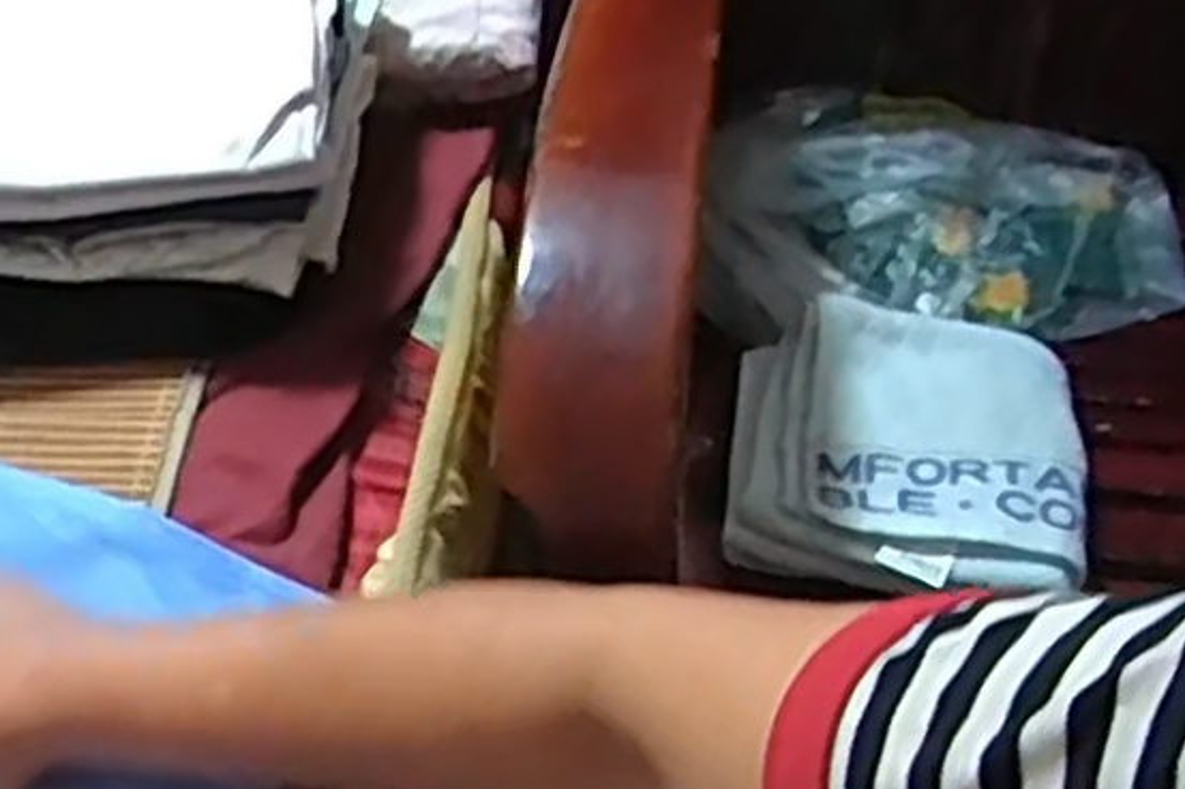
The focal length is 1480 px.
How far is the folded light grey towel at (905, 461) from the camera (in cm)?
79.2
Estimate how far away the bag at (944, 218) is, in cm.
94.0
